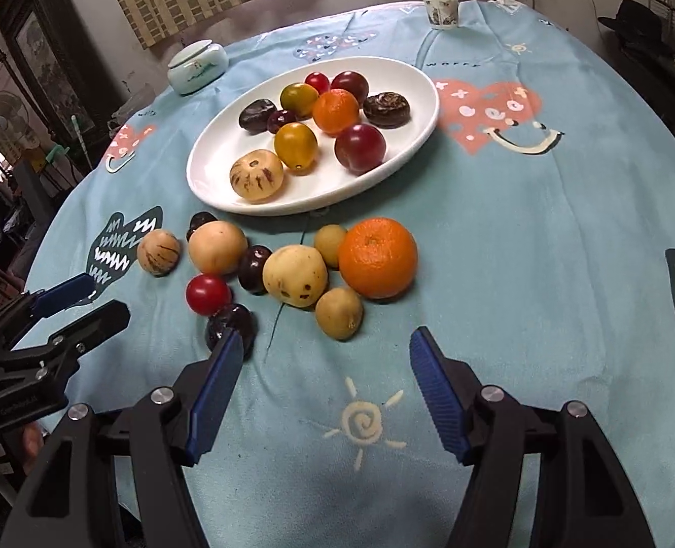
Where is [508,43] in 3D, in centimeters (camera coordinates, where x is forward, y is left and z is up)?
(31.3, -25.8, 33.2)

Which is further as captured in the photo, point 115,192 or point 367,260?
point 115,192

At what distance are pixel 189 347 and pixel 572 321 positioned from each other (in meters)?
0.25

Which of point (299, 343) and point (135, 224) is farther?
point (135, 224)

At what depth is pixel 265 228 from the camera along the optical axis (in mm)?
244

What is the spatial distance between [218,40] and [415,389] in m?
1.47

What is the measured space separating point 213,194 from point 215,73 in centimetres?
43.4

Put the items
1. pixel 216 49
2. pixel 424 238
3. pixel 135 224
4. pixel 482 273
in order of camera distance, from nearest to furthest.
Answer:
pixel 482 273 → pixel 424 238 → pixel 135 224 → pixel 216 49

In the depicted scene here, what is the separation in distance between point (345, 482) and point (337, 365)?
0.223 feet

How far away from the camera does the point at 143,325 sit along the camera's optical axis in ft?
0.74

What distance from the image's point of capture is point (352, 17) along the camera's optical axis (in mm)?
505

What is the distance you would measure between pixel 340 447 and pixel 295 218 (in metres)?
0.17

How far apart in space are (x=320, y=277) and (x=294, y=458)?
0.351 feet

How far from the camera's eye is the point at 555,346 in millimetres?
141

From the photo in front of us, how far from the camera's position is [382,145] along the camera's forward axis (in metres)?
0.22

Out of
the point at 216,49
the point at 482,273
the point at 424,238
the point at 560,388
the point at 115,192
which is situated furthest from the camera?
the point at 216,49

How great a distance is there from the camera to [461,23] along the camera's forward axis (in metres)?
0.40

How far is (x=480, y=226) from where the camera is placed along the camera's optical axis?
7.71 inches

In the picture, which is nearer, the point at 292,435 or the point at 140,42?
the point at 292,435

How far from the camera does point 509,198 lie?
200 millimetres

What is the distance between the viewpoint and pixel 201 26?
93.2 cm

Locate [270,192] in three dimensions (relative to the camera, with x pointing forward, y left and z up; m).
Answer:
(0.243, 0.055, 0.065)

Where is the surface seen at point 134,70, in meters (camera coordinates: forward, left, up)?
(1.105, 1.059, 1.047)
